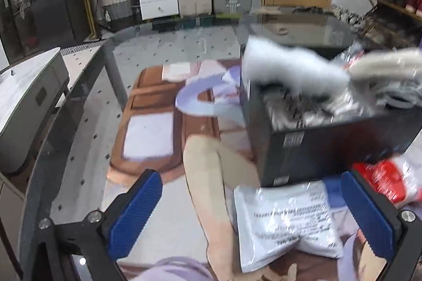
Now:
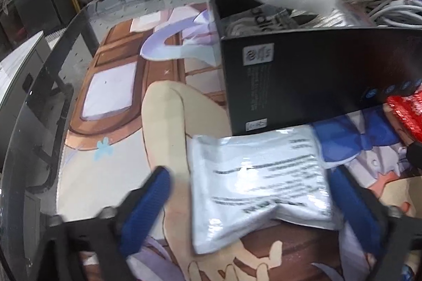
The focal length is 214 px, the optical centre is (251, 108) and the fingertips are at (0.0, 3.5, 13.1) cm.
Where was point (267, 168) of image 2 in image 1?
[292, 213]
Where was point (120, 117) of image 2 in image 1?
[163, 163]
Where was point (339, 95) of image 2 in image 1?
[343, 160]
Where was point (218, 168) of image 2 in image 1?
[257, 212]
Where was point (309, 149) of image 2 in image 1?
[321, 200]
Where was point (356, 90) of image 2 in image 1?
[356, 155]
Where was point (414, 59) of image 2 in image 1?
[404, 129]
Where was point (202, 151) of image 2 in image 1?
[243, 199]
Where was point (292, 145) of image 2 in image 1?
[309, 197]
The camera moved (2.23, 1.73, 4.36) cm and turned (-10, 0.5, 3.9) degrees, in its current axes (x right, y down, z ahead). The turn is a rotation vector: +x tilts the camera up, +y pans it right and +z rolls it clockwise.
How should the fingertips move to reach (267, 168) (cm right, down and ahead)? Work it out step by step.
In image 1: (292, 213)
Lens distortion: too large to triangulate
Estimated depth ≈ 11.6 cm
Right of the camera ≈ 0.9 cm
Down from the camera ≈ 3.4 cm
Offset = (right, down, depth) - fingertips = (0.9, 3.4, 11.6) - (0.0, 3.5, 13.1) = (0.9, -0.1, -1.5) cm
Is that point where the fingertips would close? yes
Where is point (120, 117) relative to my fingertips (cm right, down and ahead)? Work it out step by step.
In image 1: (163, 163)
Lens distortion: too large to triangulate
Estimated depth ≈ 14.5 cm
Right of the camera ≈ -10.4 cm
Down from the camera ≈ 0.7 cm
Offset = (right, down, depth) - fingertips = (-10.4, 0.7, 14.5) - (0.0, 3.5, 13.1) = (-10.4, -2.8, 1.4) cm
Is that point where the fingertips would close? no
